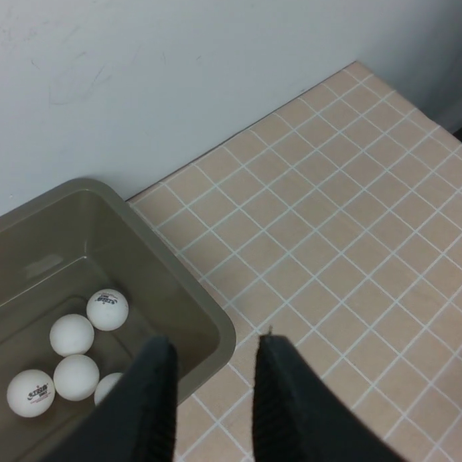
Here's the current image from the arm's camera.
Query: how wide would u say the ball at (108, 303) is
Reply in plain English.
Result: I'd estimate 39 millimeters.
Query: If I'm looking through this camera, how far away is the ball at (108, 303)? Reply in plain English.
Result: Approximately 569 millimeters.
